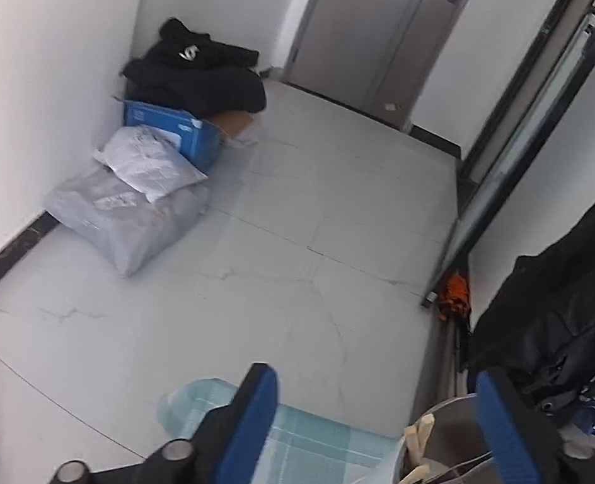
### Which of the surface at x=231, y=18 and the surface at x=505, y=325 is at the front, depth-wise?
The surface at x=505, y=325.

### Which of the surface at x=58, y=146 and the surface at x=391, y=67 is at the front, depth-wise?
The surface at x=58, y=146.

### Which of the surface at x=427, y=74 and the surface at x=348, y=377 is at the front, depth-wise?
The surface at x=348, y=377.

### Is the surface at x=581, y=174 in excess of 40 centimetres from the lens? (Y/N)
Y.

